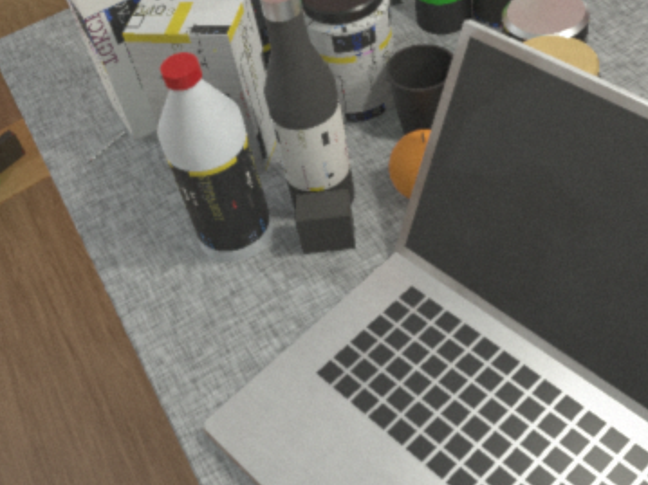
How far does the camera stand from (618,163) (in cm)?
61.5

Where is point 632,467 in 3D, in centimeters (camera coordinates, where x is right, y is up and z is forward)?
(21.1, -15.4, 62.8)

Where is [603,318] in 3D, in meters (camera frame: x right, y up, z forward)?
(0.199, -0.054, 0.650)

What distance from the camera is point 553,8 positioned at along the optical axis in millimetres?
795

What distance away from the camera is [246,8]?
0.783 meters

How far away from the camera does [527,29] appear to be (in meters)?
0.782

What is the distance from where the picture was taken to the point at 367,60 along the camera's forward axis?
32.91 inches

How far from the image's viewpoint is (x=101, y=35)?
2.726 ft

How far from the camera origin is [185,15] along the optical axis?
77.2cm

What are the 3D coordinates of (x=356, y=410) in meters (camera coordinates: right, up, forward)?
(0.024, -0.127, 0.685)

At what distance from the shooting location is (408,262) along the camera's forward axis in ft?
2.512

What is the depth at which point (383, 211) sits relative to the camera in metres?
0.821
